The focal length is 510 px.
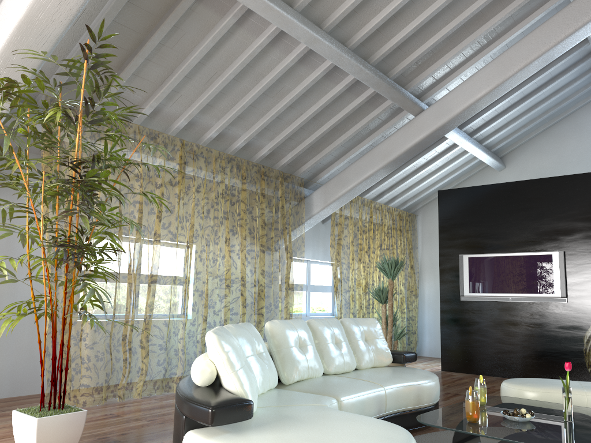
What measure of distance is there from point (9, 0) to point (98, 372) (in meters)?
6.85

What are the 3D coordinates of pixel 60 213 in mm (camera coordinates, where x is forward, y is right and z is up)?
(2826, -1295, 43)

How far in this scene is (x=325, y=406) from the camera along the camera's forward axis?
275cm

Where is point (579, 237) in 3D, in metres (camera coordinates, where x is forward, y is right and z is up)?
(6.36, 3.53, -0.20)

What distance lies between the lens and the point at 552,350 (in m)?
6.38

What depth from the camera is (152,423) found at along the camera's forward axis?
3.84 metres

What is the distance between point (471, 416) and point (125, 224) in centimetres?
823

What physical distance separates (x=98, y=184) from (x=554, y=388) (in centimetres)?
342

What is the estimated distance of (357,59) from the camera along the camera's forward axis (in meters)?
5.10

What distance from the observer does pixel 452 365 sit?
7.13 meters

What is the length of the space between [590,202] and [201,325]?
675 cm

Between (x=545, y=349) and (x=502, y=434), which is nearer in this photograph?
(x=502, y=434)

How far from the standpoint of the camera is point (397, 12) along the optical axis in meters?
4.97

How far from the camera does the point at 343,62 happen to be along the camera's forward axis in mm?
4935

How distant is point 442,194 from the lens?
7561mm

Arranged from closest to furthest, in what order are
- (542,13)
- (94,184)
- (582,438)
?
(582,438) → (94,184) → (542,13)

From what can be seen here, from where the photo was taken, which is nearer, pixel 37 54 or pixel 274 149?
pixel 37 54

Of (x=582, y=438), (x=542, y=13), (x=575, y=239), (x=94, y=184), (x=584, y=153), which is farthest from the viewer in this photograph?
(x=584, y=153)

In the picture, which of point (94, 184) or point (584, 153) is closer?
point (94, 184)

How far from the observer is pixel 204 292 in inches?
385

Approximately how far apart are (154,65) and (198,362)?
303 cm

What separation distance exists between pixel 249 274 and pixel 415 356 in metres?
6.54

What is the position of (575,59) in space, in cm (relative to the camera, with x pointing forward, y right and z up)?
(684, 373, 217)
